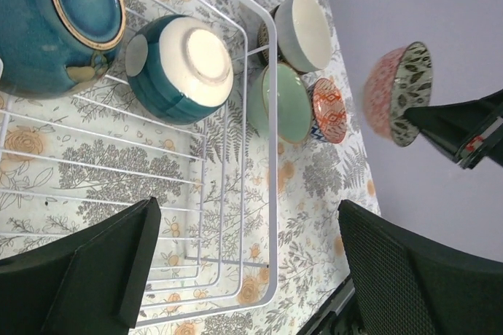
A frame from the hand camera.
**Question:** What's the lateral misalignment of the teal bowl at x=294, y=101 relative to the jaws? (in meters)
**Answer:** From here, 0.068 m to the right.

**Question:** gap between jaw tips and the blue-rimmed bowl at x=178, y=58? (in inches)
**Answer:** 7.6 in away.

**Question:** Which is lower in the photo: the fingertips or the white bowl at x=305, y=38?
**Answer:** The fingertips are lower in the photo.

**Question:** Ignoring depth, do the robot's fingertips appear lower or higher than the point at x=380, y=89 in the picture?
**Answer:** The robot's fingertips are lower in the picture.

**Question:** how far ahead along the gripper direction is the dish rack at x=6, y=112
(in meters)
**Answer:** I'd say 0.096 m.

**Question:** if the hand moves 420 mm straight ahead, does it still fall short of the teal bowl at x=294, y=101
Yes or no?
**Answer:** no

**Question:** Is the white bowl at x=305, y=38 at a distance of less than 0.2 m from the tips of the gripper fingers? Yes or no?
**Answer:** no

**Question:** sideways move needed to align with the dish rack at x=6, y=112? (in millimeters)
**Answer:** Just about 181 mm to the left.

